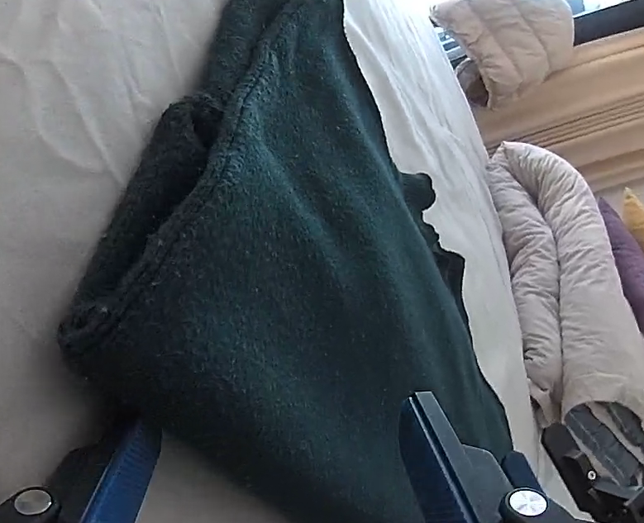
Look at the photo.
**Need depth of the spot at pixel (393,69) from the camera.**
49cm

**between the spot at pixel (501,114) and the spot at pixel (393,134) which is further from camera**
The spot at pixel (501,114)

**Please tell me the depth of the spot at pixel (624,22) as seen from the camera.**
198cm

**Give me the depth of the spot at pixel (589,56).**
200cm

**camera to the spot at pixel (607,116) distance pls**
214cm

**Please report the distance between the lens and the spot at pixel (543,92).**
214cm

